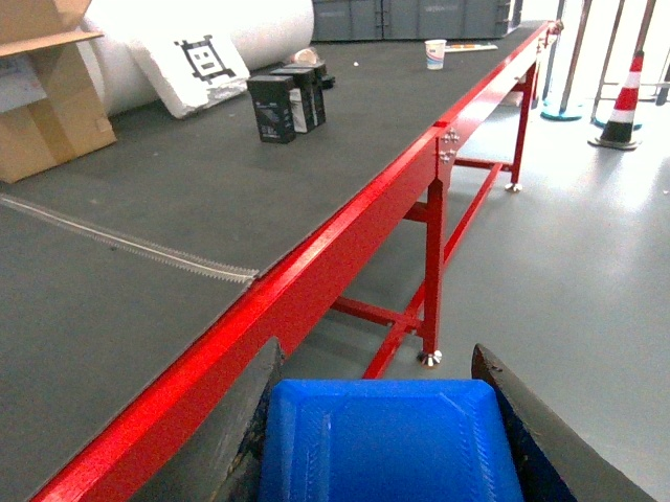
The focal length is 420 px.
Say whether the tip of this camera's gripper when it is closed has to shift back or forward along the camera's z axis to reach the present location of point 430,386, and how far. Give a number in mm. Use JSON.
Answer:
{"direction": "back", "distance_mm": 24}

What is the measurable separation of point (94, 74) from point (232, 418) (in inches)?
50.57

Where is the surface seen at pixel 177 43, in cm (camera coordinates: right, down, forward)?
(-46.1, -60.6, 116.8)

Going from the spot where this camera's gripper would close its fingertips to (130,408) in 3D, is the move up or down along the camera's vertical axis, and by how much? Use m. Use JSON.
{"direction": "down", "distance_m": 0.111}

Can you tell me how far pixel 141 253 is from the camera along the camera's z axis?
0.599m

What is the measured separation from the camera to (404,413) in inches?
2.84

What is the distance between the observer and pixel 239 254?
1.852 feet

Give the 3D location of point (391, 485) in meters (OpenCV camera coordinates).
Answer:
(0.007, 0.035, 0.064)

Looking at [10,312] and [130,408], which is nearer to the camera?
[130,408]

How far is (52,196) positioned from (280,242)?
0.540 metres

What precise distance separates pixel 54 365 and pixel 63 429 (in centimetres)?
9.7

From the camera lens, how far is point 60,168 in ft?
3.047

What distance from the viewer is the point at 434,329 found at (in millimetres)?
1302

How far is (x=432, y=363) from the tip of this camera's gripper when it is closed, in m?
1.352

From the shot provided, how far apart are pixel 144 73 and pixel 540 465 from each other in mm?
1339

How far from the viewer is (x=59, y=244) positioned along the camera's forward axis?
0.652 meters

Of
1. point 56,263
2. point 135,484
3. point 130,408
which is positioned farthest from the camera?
point 56,263

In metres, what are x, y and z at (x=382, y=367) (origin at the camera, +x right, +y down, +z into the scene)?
(0.116, 0.315, 1.218)

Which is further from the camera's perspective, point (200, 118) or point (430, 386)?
point (200, 118)

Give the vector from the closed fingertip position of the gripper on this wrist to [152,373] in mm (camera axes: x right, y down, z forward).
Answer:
(-190, 87, 299)

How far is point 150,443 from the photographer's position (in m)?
0.361

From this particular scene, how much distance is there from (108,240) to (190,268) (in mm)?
192

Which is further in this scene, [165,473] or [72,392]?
[72,392]

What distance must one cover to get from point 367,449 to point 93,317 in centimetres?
51.5

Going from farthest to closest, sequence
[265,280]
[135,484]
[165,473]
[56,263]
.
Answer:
[56,263] → [265,280] → [135,484] → [165,473]

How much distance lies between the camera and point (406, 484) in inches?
2.52

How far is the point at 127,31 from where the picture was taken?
3.610ft
